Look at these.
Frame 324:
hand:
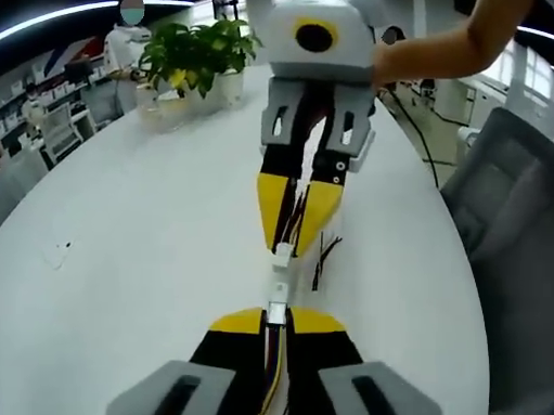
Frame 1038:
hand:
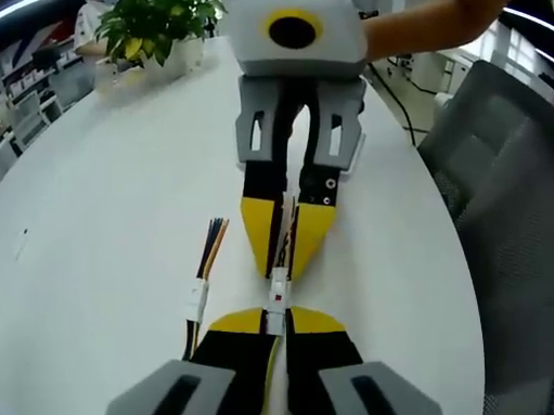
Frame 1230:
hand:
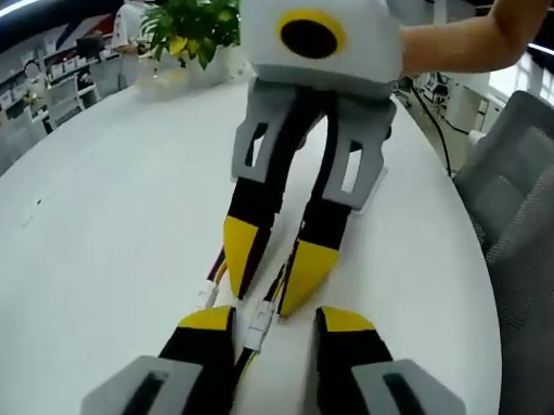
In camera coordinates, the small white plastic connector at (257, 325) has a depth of 13.0 cm.
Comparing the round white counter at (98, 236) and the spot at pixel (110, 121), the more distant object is the spot at pixel (110, 121).
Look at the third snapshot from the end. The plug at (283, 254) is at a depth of 13.8 cm.
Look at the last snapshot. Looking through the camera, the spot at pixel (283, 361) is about 11.4 cm away.
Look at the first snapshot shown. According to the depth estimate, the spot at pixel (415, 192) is 30.5 cm from the camera.
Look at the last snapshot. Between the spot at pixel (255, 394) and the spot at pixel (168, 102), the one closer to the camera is the spot at pixel (255, 394).
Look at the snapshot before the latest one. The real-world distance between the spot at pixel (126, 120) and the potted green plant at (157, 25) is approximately 29.2 cm.
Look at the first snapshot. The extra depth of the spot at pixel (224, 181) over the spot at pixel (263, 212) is 21.6 cm.
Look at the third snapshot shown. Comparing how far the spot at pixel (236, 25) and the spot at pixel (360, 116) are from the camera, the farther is the spot at pixel (236, 25).
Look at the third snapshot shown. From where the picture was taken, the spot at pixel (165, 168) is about 26.4 cm away.
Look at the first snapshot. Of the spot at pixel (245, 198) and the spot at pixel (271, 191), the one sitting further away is the spot at pixel (245, 198).
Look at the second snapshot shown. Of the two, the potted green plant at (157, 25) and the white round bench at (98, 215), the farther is the potted green plant.
